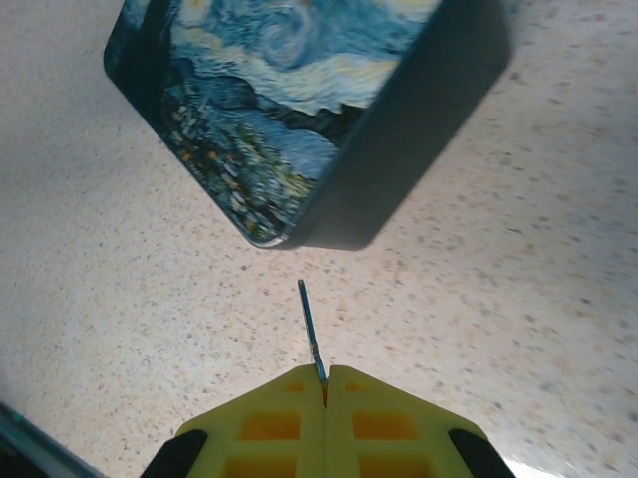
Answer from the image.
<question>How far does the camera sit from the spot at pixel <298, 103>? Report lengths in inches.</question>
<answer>The camera is 5.6 inches from the spot at pixel <298, 103>.</answer>
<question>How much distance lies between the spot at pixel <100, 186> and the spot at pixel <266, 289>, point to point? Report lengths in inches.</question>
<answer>Close to 8.6 inches.</answer>
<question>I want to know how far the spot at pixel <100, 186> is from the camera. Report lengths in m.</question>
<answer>Its depth is about 0.355 meters.</answer>
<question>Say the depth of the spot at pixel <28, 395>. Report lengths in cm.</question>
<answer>Depth: 40.8 centimeters.</answer>
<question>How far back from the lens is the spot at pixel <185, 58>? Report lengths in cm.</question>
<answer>That's 17.8 centimeters.</answer>
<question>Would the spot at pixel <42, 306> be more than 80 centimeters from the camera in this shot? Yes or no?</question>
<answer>no</answer>
